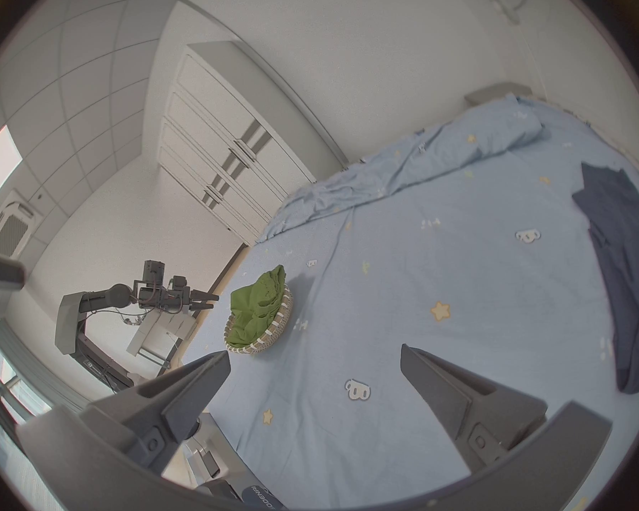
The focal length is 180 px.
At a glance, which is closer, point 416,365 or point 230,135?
point 416,365

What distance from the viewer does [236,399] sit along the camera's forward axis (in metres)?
0.406

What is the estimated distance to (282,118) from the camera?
1225 millimetres

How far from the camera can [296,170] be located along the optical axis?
1361mm

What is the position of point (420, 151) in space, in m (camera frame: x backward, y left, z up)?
(-0.582, -0.374, 0.382)

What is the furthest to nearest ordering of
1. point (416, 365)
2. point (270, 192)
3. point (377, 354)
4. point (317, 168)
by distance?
point (270, 192) → point (317, 168) → point (377, 354) → point (416, 365)

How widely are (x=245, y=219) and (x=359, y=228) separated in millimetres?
1837

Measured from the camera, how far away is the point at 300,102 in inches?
52.88

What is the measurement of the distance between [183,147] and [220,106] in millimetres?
765

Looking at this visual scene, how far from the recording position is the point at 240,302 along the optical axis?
1.990 feet

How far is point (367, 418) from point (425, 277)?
0.279 metres

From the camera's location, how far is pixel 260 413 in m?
0.336

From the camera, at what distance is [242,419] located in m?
0.344

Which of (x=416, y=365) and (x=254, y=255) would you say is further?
(x=254, y=255)

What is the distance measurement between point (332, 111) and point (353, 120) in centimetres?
19.1

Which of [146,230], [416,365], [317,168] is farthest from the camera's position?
[146,230]

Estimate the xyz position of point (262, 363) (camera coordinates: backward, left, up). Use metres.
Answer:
(-0.454, 0.158, -0.302)

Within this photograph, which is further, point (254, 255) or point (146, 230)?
point (146, 230)

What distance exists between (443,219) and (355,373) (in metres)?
0.403

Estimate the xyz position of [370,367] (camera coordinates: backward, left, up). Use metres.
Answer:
(-0.291, -0.093, -0.197)

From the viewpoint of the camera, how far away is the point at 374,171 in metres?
0.716

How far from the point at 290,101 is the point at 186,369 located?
1.909 m

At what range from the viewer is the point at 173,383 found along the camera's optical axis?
0.047 metres
